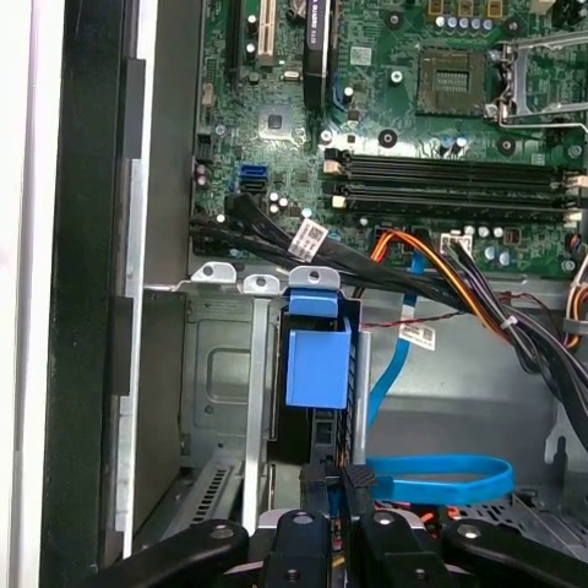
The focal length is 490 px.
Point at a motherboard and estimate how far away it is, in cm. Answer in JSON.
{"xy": [348, 110], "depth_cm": 30.7}
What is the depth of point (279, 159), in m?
0.307
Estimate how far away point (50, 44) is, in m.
0.327
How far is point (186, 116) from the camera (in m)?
0.284
